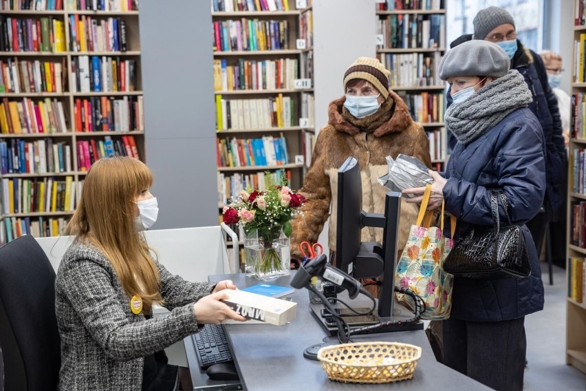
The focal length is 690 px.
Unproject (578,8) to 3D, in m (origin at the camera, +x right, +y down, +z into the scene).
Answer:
(1.57, -1.02, 3.77)

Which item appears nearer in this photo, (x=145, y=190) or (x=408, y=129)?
(x=145, y=190)

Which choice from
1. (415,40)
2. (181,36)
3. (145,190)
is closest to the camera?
(145,190)

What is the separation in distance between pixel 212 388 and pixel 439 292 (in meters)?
0.77

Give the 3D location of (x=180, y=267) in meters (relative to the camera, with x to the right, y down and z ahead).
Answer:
(-0.55, 0.35, 3.38)

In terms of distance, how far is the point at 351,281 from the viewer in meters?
1.79

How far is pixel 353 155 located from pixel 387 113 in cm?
24

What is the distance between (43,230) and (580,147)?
421 centimetres

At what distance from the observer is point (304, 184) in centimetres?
322

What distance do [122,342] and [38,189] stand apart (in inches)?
169

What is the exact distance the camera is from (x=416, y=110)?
20.0 ft

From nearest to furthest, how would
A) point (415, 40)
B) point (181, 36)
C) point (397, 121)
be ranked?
point (397, 121), point (181, 36), point (415, 40)

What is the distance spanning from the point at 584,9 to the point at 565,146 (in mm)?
804

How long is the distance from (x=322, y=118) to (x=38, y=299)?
3186 mm

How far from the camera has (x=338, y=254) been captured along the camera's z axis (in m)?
2.01

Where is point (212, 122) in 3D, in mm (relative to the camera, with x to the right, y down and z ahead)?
(-533, -482, 4570)

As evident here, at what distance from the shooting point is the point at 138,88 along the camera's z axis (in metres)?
5.84

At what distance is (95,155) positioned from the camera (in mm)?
5789

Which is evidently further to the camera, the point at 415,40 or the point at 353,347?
the point at 415,40

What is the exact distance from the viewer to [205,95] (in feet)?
14.9

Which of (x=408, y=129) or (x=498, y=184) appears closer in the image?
(x=498, y=184)

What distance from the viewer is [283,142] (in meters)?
6.02

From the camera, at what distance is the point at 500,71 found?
7.54ft
